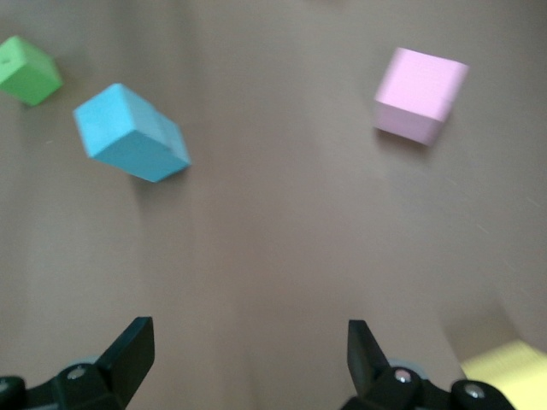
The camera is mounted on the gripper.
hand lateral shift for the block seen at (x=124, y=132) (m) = left 0.14
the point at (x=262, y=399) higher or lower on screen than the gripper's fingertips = lower
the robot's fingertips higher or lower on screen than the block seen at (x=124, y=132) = lower
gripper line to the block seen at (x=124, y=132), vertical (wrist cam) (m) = up 0.11
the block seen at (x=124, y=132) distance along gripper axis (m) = 0.19
